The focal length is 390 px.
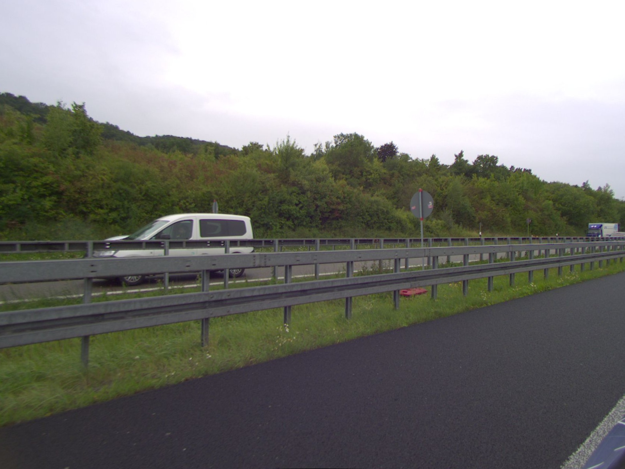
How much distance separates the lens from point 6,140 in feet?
55.5

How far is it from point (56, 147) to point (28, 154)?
1.97 meters

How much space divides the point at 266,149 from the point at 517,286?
2675 centimetres

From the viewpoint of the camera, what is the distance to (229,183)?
79.0 ft

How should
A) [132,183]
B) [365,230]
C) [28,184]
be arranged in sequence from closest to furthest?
[28,184] < [132,183] < [365,230]

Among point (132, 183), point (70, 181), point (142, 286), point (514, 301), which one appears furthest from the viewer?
point (132, 183)

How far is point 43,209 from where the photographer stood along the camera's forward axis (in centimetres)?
1832

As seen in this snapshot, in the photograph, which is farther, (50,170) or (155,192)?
(155,192)

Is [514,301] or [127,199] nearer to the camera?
[514,301]

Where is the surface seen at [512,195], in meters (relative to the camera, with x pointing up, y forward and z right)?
(7.42, 75.93, 39.64)

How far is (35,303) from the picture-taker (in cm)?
638

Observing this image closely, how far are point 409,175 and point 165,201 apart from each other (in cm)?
5824

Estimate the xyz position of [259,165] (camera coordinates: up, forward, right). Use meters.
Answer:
(4.79, 28.20, -3.85)

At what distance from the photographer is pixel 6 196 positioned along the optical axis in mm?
16977

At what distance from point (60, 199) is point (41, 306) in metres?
14.6

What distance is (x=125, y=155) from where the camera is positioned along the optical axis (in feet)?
82.6

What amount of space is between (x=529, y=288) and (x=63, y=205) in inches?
793

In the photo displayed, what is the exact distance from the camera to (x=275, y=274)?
31.0ft

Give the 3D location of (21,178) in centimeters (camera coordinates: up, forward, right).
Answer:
(240, 1753, -1299)

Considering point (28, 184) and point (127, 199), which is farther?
point (127, 199)

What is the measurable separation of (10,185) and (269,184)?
1364 cm

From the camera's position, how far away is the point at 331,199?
93.8 ft

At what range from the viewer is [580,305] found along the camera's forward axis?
7.89 m
